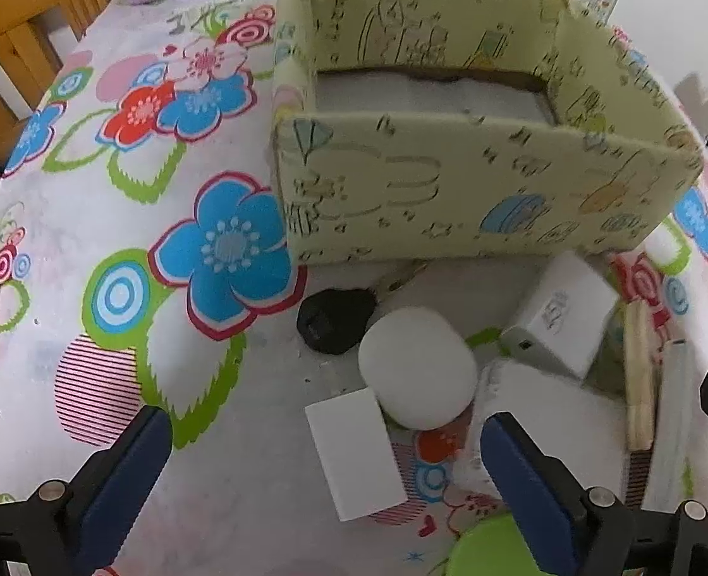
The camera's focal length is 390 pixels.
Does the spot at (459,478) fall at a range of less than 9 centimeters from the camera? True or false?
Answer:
false
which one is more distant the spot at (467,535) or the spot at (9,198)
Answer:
The spot at (9,198), I'd say.
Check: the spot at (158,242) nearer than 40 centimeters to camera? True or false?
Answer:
true
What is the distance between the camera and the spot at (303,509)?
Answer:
I'd estimate 14.9 centimeters.
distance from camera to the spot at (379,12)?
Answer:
I'd say 18.9 centimeters.
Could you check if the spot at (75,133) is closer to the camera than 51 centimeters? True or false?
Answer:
true
